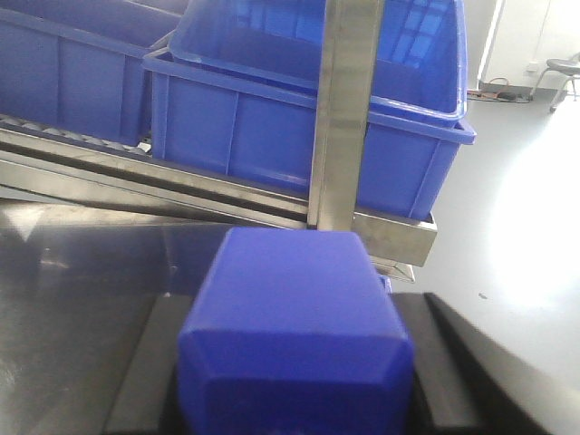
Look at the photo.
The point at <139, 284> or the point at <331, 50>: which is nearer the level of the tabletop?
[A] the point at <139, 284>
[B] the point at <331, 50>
[A] the point at <139, 284>
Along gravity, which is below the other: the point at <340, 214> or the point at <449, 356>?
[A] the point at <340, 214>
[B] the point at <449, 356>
[A] the point at <340, 214>
